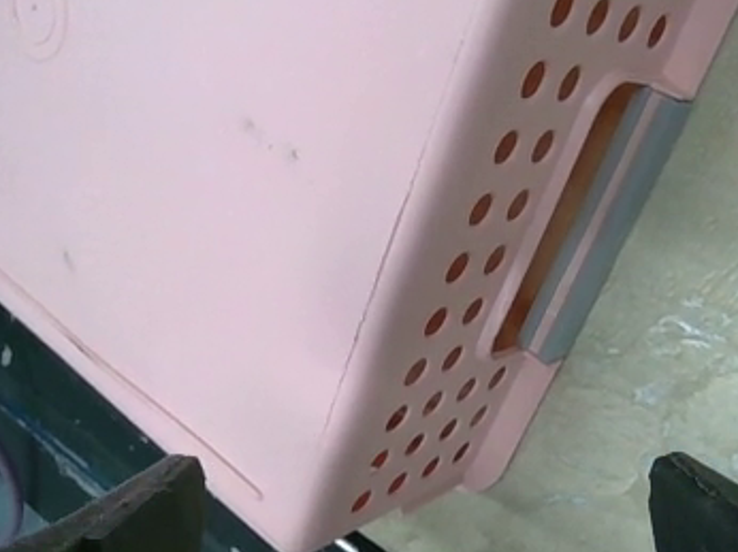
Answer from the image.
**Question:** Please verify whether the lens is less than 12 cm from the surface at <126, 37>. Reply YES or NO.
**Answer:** NO

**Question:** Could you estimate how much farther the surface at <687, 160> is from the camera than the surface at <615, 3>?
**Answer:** Depth difference is 3.7 cm.

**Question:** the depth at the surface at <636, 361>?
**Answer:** Maybe 23.3 cm.

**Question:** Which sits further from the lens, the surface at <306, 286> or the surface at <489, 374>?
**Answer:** That would be the surface at <489, 374>.

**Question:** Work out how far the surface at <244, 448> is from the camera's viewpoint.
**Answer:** Somewhere near 21.6 cm.

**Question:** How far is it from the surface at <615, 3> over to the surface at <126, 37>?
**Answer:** My estimate is 11.5 cm.

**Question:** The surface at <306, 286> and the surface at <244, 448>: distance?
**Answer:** About 5.1 cm, straight-line.

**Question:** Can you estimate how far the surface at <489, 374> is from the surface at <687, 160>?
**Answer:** About 7.9 cm apart.

